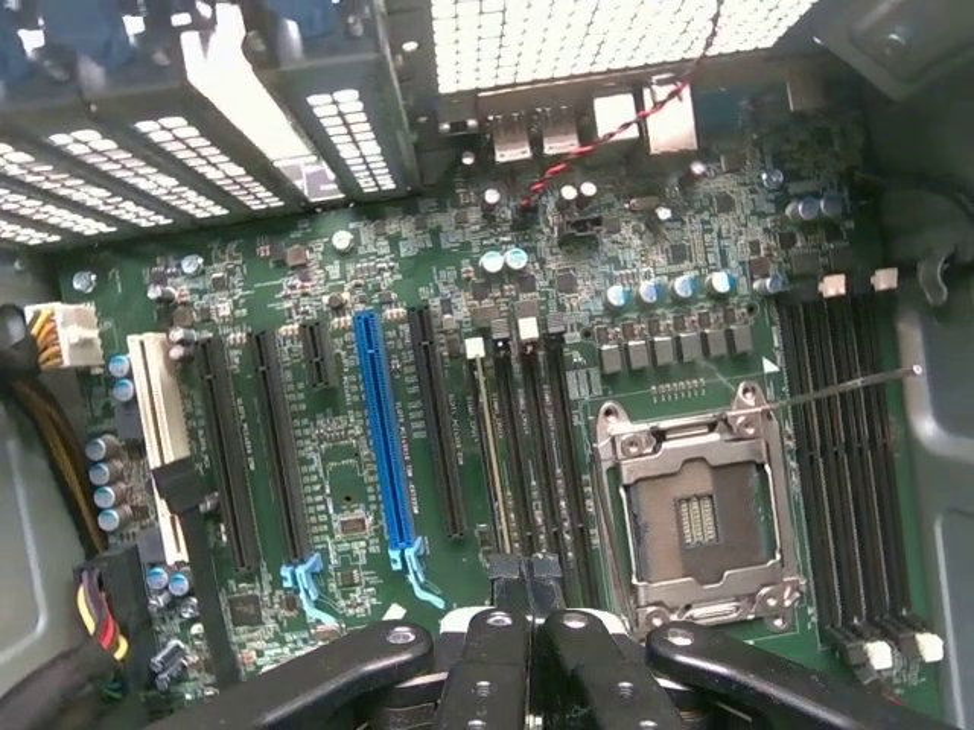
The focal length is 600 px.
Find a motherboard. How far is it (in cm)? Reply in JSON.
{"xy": [417, 388], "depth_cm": 23.5}
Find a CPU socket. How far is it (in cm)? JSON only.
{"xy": [702, 478], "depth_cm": 23.6}
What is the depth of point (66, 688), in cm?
17.4
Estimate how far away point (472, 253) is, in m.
0.23
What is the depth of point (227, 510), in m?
0.23
